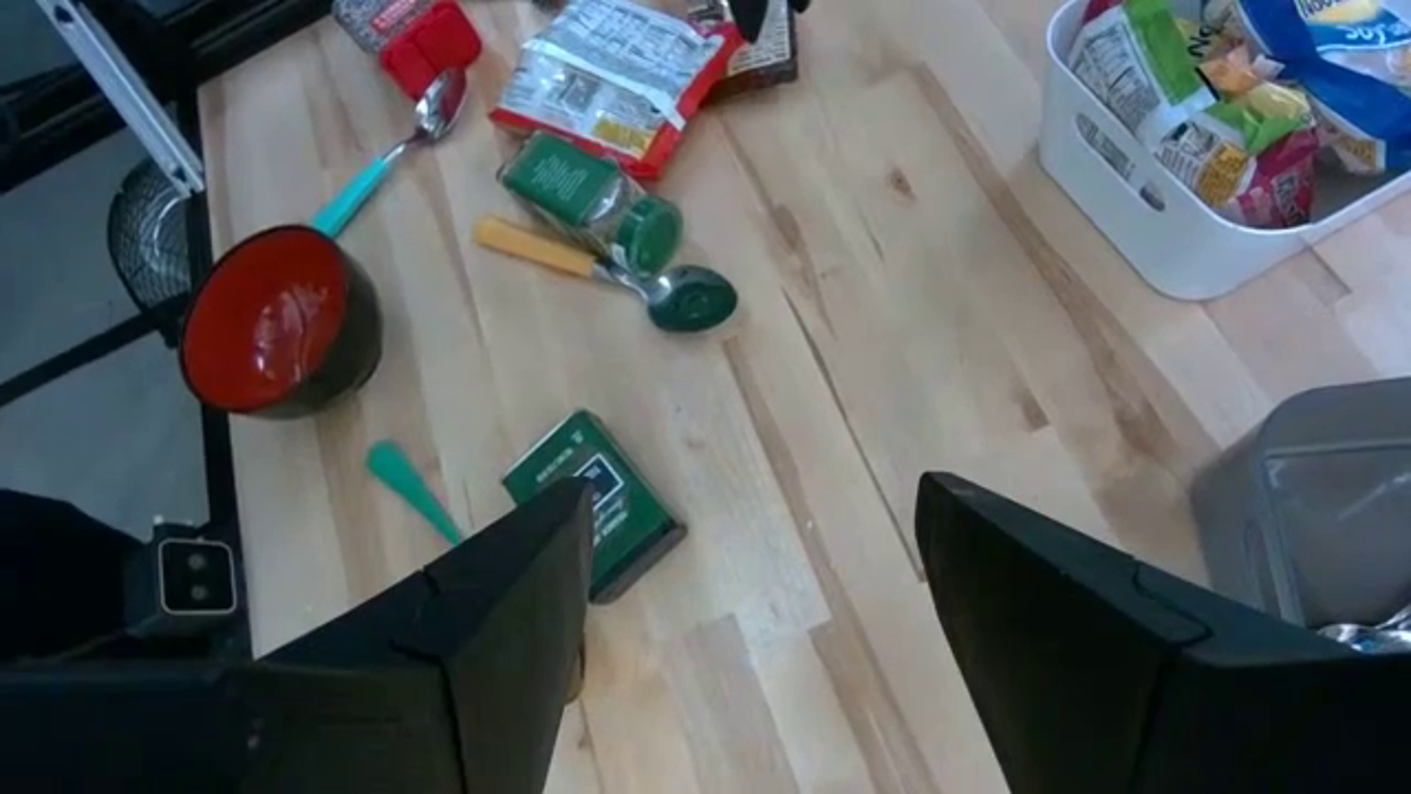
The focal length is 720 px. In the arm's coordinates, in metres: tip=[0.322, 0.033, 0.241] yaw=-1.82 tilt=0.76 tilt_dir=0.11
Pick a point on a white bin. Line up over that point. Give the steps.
White bin: pixel (1193, 252)
Where the gripper would land: (890, 605)
Error right in the picture ~ 0.139 m
Error up in the picture ~ 0.139 m
Picture right, in the arm's axes = (cos(yaw), sin(yaw)) = (cos(-1.82), sin(-1.82)) = (-0.247, -0.969)
Picture up, in the arm's axes = (-sin(yaw), cos(yaw)) = (0.969, -0.247)
Move = error right * picture right + error up * picture up = 0.139 * (-0.247, -0.969) + 0.139 * (0.969, -0.247) = (0.100, -0.169) m
New position = tip + move = (0.322, 0.033) + (0.100, -0.169) = (0.422, -0.136) m
Distance to move = sqrt(0.100**2 + (-0.169)**2) = 0.196 m
Lined up before the move (within 0.02 m)? 0.196 >= 0.02, so no
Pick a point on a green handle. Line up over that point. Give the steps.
Green handle: pixel (389, 464)
Where the gripper would land: (890, 605)
Error right in the picture ~ -0.280 m
Error up in the picture ~ 0.082 m
Picture right, in the arm's axes = (cos(yaw), sin(yaw)) = (cos(-1.82), sin(-1.82)) = (-0.247, -0.969)
Picture up, in the arm's axes = (-sin(yaw), cos(yaw)) = (0.969, -0.247)
Move = error right * picture right + error up * picture up = -0.280 * (-0.247, -0.969) + 0.082 * (0.969, -0.247) = (0.149, 0.251) m
New position = tip + move = (0.322, 0.033) + (0.149, 0.251) = (0.471, 0.284) m
Distance to move = sqrt(0.149**2 + 0.251**2) = 0.292 m
Lined up before the move (within 0.02 m)? 0.292 >= 0.02, so no
